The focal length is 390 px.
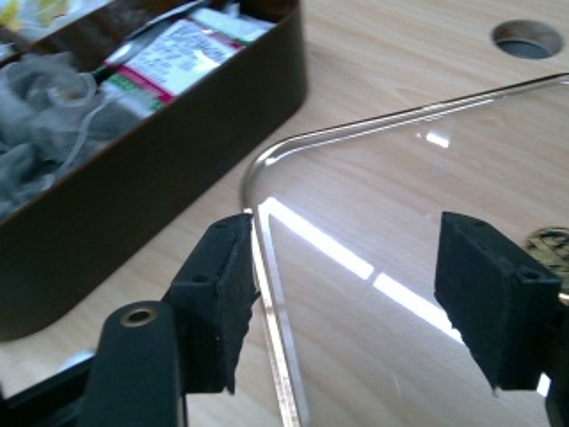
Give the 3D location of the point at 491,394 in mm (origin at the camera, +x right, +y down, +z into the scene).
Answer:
(84, 73, 150)

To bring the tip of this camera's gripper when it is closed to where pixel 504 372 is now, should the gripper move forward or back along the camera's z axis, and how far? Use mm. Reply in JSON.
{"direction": "back", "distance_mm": 40}

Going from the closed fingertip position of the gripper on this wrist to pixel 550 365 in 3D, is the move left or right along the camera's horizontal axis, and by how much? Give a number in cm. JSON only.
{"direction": "right", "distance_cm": 3.1}

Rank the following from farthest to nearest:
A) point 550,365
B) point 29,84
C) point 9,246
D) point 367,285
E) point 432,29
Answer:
point 432,29 > point 29,84 > point 367,285 > point 9,246 > point 550,365

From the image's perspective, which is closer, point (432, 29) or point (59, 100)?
point (59, 100)

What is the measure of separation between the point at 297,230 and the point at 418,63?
0.524 ft

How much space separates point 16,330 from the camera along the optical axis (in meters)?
0.185

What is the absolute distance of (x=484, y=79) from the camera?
0.826 feet

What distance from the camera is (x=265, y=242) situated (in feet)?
0.669

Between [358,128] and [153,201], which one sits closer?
[153,201]

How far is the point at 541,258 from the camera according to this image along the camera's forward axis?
0.177m

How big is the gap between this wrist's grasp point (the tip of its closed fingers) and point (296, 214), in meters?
0.100

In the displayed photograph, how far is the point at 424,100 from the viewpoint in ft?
0.812

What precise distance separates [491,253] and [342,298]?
11.2cm

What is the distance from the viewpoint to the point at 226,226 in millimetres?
95

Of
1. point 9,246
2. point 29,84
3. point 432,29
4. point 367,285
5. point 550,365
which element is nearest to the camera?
point 550,365

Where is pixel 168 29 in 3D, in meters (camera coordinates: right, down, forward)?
(-0.068, -0.108, 0.231)

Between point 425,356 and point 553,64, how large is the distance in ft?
0.737

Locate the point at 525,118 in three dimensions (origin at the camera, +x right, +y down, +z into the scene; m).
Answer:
(0.149, -0.059, 0.227)

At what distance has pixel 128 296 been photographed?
0.197 m

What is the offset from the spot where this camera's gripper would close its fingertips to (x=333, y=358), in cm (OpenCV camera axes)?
(0.4, 5.7, 5.6)

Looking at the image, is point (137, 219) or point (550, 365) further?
point (137, 219)

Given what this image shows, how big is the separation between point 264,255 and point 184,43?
0.128 m

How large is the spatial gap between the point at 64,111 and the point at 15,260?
0.252 feet

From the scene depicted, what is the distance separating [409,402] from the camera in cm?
15.3

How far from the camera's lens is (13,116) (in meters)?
0.199

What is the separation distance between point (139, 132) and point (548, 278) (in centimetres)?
15.9
